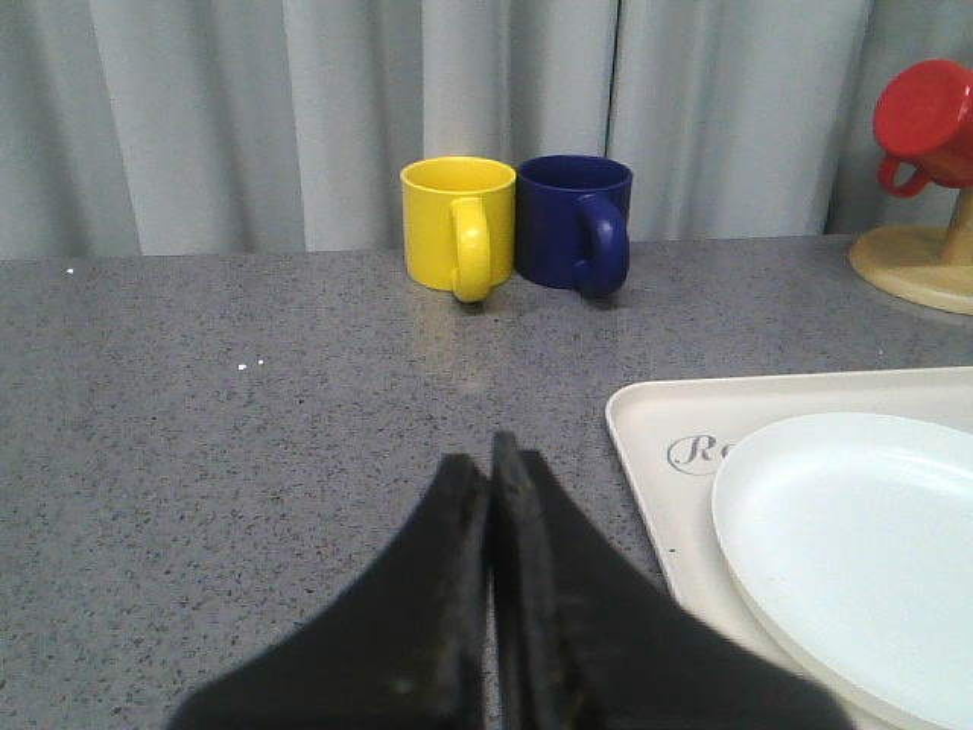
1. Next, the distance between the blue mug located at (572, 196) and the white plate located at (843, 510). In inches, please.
10.8
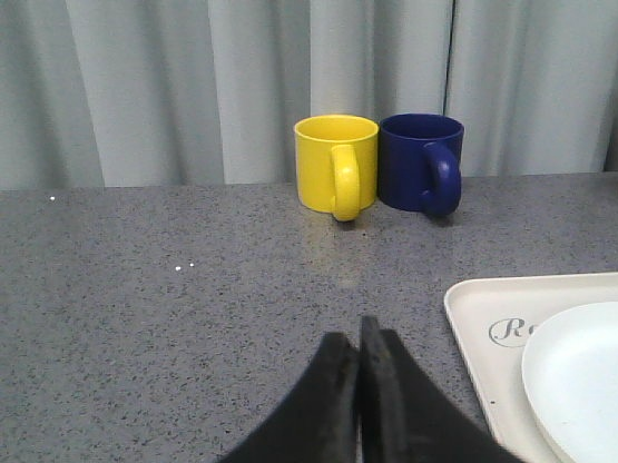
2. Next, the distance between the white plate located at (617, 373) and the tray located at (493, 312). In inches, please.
3.7
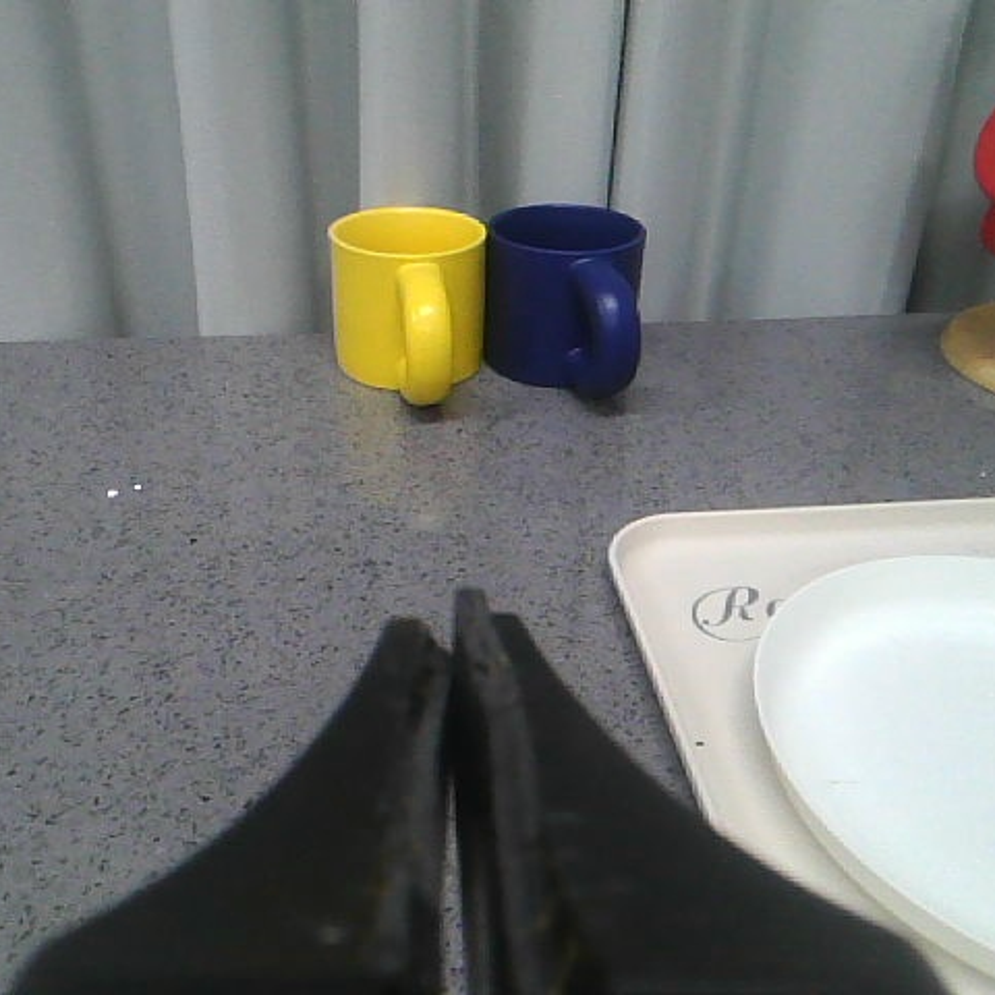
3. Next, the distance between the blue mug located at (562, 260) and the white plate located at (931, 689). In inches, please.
10.9
